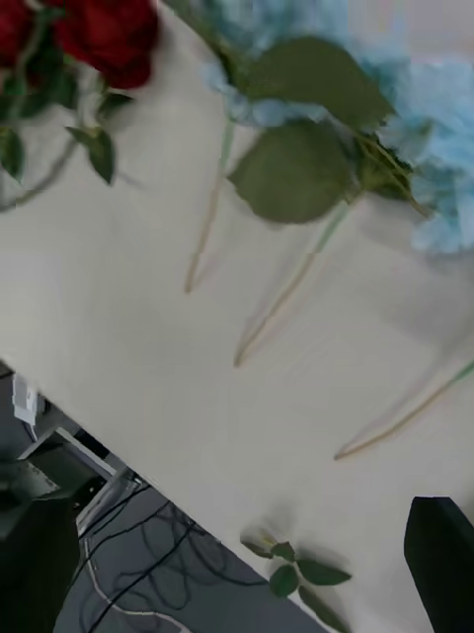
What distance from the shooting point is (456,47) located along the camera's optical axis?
0.917 ft

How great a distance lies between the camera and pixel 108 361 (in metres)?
0.482

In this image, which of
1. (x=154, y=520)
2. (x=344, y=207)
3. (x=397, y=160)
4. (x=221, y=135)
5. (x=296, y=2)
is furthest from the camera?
(x=154, y=520)

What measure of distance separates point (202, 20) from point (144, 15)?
0.374 feet

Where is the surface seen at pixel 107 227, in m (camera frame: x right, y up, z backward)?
(-0.142, 0.102, -0.439)

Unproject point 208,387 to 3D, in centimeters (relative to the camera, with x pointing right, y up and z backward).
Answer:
(-2.6, -7.6, -42.8)

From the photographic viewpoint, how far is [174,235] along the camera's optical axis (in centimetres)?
40.6

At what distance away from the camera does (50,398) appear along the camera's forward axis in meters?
0.540

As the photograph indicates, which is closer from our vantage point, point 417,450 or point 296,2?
point 296,2

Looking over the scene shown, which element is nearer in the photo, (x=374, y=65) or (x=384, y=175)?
(x=374, y=65)

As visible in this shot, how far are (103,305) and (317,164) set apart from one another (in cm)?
28.9

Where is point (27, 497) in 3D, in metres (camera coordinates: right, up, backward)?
(-0.352, -0.307, -0.660)

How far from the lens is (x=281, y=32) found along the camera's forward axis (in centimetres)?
24.0

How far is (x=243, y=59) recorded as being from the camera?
0.883ft

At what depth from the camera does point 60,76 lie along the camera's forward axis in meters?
0.406

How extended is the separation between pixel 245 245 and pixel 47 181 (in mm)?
264

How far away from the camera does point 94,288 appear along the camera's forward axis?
0.466 metres

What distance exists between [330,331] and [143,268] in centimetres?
21.3

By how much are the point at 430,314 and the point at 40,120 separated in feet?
1.524

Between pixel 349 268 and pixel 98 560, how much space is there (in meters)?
1.921

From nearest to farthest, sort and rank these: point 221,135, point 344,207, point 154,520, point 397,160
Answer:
point 397,160 < point 344,207 < point 221,135 < point 154,520

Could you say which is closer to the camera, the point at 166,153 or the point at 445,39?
the point at 445,39

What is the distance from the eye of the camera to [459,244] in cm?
28.7
